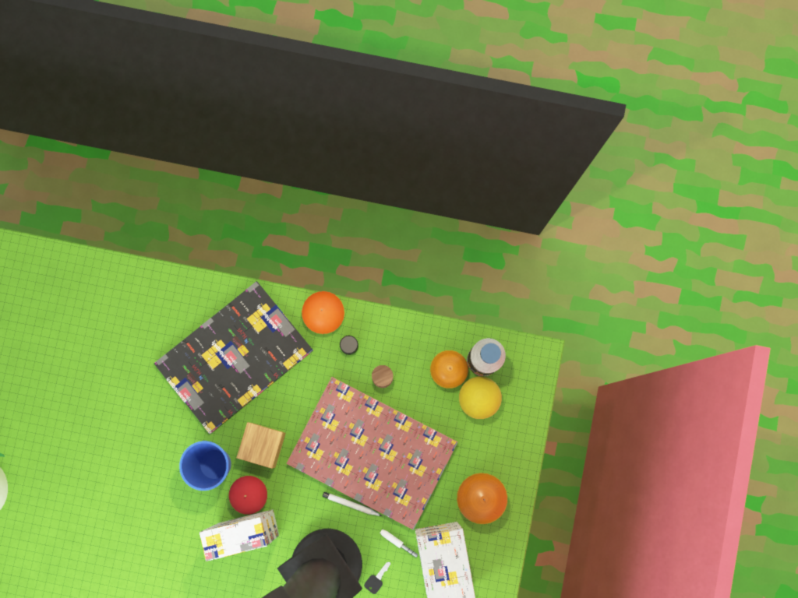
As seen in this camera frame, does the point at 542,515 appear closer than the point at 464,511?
No

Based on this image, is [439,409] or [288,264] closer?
[439,409]

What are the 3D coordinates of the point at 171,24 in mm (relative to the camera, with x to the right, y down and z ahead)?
(-351, -423, 1835)

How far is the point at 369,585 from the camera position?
1.86 m

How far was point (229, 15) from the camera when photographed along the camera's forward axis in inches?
115.55

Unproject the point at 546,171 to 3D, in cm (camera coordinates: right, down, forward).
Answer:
(27.9, -24.0, 224.9)

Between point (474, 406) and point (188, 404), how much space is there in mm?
450

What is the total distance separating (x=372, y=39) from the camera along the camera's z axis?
9.613 feet

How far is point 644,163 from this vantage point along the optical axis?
2.90 metres

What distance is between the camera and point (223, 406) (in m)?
1.89

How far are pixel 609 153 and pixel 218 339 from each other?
53.09 inches

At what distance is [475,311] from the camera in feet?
9.36

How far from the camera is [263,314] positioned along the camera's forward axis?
1.90 metres

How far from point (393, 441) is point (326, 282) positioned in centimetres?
103.3

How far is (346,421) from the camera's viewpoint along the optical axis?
1876 millimetres

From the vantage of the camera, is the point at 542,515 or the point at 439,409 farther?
the point at 542,515

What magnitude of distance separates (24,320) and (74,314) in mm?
80
